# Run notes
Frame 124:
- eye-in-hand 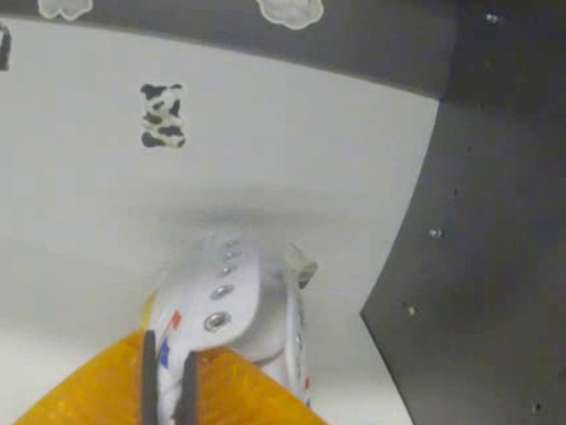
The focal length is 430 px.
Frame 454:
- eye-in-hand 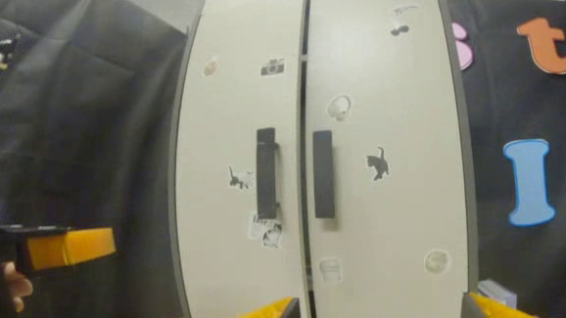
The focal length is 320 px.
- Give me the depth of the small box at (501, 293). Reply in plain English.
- Roughly 0.472 m.
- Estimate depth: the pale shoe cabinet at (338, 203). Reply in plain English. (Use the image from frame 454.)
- Looks like 0.467 m.
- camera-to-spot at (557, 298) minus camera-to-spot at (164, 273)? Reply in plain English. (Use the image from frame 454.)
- Close to -0.477 m.
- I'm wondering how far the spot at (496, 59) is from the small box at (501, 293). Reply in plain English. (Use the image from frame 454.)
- Just about 0.855 m.
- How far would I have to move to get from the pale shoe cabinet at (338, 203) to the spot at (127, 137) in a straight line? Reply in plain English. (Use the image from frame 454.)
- Looks like 0.901 m.
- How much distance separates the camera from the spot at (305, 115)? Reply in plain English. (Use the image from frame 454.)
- The depth is 0.512 m.
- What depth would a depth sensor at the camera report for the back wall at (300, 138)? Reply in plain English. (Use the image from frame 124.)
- Estimated at 0.314 m.
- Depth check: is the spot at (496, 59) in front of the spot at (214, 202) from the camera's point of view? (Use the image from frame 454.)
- no
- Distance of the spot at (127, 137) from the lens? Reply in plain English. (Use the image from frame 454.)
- It's roughly 1.052 m from the lens.
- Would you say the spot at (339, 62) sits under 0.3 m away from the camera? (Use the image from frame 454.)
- no
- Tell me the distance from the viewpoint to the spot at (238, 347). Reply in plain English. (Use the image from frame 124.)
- Close to 0.137 m.
